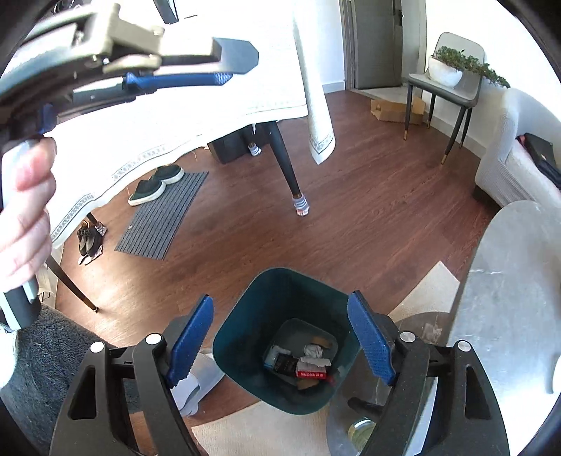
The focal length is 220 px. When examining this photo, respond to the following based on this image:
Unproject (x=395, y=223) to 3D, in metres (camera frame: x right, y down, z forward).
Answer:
(0.446, -0.048, 0.748)

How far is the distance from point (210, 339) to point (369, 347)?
2.102 feet

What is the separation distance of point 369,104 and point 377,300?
1673 mm

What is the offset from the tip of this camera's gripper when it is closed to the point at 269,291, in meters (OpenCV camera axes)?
(-0.024, 0.077, 0.305)

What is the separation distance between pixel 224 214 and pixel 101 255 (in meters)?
0.783

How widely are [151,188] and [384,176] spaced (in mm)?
1230

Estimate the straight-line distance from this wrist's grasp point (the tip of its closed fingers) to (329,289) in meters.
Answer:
0.252

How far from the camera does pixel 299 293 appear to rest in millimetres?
453

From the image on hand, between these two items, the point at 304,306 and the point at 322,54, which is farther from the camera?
the point at 322,54

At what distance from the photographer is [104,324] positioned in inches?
25.63

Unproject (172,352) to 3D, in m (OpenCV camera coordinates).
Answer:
(-0.041, 0.044, 0.066)

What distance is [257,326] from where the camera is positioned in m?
0.472

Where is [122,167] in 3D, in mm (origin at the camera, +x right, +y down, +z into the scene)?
(-341, -149, 355)

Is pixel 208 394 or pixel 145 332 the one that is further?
pixel 145 332

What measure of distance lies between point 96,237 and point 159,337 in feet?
4.428

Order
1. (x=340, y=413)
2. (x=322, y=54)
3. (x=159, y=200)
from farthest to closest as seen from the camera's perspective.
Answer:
(x=322, y=54) → (x=159, y=200) → (x=340, y=413)

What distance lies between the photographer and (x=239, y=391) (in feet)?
1.607

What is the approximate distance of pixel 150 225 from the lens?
94.8 centimetres

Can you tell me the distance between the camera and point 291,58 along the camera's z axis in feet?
1.092

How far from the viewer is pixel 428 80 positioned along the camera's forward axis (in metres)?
0.736

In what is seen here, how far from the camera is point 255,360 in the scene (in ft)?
1.633

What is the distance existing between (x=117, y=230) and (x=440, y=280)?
1.556 m

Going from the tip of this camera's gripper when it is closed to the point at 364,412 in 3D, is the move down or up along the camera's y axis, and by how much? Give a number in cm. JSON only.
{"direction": "down", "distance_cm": 23.2}

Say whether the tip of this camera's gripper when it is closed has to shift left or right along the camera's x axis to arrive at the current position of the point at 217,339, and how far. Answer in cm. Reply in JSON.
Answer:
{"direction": "left", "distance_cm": 10.8}

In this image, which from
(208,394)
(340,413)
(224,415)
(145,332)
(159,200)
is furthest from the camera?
(159,200)

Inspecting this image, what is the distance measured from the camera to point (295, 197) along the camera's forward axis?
0.773m

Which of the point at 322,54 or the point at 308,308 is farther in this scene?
the point at 322,54
